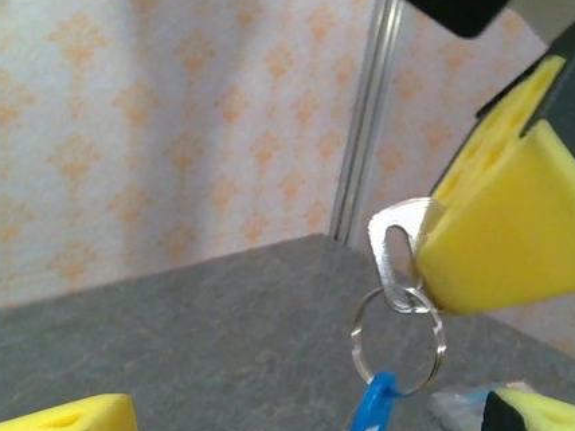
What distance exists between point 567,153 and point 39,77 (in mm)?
539

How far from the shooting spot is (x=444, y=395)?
0.516 metres

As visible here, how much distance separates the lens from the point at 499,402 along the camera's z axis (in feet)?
0.276

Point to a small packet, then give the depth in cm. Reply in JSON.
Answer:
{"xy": [470, 410], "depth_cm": 50.2}

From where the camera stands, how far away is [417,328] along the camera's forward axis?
26.53 inches

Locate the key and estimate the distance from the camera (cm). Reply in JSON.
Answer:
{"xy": [395, 246], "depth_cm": 11.4}

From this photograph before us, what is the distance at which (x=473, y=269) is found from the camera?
10.5 cm

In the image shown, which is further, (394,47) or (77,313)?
(394,47)

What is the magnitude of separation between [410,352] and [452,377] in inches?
2.24

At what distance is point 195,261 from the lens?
75.8 centimetres

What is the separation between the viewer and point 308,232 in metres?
0.928

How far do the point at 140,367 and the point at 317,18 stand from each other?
533mm

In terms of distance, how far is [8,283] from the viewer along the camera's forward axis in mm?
574

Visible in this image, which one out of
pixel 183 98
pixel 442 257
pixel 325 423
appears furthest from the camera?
pixel 183 98

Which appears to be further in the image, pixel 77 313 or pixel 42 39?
pixel 77 313

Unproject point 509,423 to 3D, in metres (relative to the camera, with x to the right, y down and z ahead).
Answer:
(0.035, 0.032, 0.080)

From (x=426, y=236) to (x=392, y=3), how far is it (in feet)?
2.620

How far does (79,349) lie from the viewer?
52.5 centimetres

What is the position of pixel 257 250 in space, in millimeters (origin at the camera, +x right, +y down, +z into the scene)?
(-47, 55, 826)
